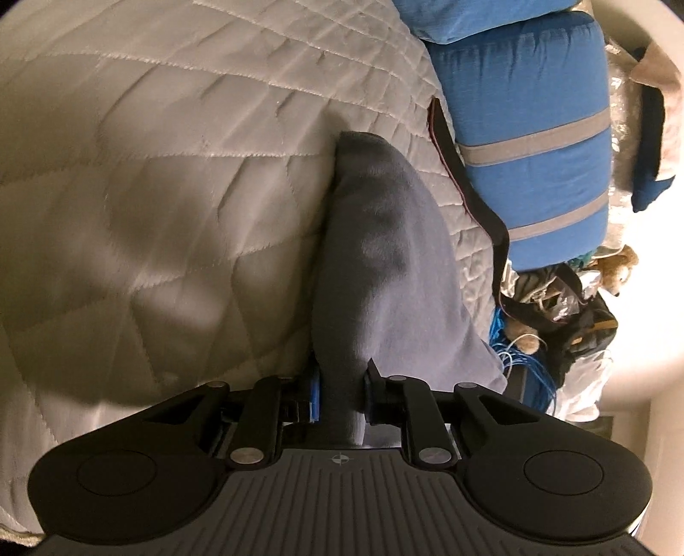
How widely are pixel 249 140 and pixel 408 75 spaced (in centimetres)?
24.2

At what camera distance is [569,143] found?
39.2cm

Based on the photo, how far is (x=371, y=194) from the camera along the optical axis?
0.520ft

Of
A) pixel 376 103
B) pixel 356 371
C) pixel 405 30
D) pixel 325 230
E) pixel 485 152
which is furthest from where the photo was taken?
pixel 485 152

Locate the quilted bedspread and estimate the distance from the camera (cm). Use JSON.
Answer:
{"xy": [171, 171], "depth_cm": 9.9}

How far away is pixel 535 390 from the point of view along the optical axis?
0.70 meters

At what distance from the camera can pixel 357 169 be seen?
0.16 m

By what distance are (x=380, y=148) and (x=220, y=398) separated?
5.96 inches

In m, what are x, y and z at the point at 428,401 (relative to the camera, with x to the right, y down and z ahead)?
(0.025, 0.032, 0.083)

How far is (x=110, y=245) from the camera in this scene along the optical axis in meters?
0.08

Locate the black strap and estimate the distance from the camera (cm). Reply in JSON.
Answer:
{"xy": [466, 188], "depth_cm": 45.8}

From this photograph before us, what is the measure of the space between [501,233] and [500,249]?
48 mm

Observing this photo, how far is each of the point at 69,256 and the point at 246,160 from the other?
84mm

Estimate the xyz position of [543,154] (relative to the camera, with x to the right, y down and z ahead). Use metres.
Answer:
(0.343, -0.225, 0.420)

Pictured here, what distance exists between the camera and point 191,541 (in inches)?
1.36

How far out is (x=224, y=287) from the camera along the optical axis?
0.12 m

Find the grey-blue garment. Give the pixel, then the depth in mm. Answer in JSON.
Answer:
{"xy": [376, 257], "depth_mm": 145}

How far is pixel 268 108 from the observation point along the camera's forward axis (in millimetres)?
136

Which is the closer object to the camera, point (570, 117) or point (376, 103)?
point (376, 103)

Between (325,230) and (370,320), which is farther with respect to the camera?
(325,230)
